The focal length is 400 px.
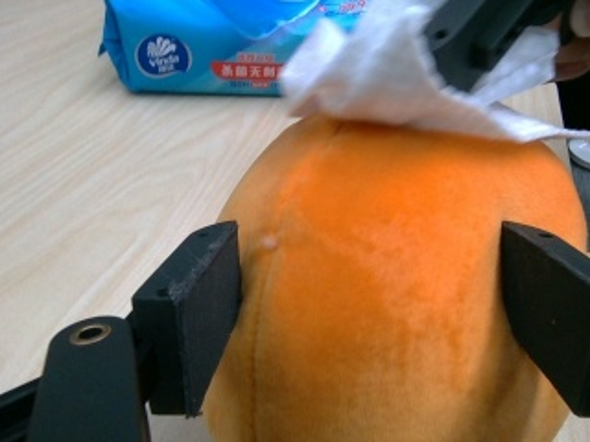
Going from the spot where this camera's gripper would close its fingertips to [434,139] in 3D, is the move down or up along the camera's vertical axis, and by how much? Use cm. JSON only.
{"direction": "up", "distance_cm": 3.1}

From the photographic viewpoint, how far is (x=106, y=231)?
21.1cm

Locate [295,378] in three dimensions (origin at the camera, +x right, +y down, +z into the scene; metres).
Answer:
(0.000, 0.030, 0.075)

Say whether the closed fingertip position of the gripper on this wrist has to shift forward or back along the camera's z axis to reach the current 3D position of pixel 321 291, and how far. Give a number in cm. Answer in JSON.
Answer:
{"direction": "back", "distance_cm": 3.3}

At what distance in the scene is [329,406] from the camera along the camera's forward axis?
73mm

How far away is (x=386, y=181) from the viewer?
10.1 centimetres

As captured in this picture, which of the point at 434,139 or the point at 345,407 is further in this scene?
the point at 434,139

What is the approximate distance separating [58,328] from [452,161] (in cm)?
16.7

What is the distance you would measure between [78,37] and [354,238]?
0.385 meters

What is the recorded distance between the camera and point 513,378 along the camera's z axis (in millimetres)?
80

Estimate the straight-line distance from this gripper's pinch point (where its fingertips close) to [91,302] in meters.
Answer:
0.132

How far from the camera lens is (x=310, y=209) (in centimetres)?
9.5

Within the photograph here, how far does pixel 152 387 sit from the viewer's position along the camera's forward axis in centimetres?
7.0

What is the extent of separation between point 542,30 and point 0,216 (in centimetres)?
24.7

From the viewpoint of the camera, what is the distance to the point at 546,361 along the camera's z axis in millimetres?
72

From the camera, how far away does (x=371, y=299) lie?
74 millimetres

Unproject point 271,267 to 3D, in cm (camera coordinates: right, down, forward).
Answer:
(-0.4, 0.9, 8.1)

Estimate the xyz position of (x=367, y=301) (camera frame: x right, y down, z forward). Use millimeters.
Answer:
(14, 15, 74)

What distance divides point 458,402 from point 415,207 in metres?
0.045

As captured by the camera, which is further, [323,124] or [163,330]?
[323,124]

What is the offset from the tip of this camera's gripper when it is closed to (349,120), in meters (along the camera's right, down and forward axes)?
(-0.004, -0.037, 0.002)

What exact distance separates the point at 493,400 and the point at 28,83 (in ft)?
1.159

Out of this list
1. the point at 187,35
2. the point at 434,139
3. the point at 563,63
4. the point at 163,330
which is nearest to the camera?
the point at 163,330

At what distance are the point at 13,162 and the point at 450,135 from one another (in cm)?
24.6

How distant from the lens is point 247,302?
0.085 m

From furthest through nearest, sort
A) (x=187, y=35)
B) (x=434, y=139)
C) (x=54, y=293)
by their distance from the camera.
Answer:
1. (x=187, y=35)
2. (x=54, y=293)
3. (x=434, y=139)

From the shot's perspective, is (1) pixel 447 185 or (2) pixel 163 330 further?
(1) pixel 447 185
